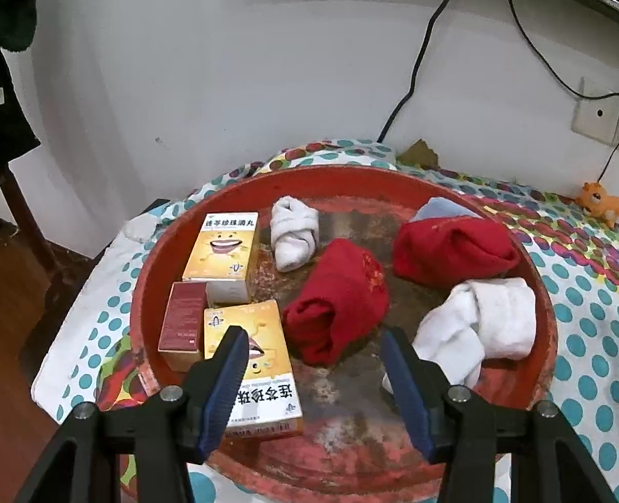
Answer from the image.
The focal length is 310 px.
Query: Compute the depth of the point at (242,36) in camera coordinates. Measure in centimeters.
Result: about 38.8 centimeters
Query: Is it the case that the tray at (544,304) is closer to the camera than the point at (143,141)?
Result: yes
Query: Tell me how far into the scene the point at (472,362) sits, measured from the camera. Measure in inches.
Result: about 5.8 inches
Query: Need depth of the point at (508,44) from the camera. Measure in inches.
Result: about 11.0 inches
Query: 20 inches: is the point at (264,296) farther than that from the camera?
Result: no
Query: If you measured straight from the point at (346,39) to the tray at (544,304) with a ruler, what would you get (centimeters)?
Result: about 39.1 centimeters
